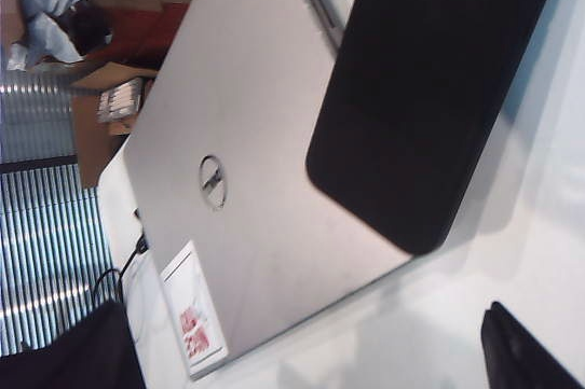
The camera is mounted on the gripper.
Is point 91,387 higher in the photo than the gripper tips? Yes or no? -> no
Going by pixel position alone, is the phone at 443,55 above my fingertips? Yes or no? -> yes
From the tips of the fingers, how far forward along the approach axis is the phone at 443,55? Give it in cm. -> 12.3 cm
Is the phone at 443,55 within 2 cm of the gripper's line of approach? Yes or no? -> no
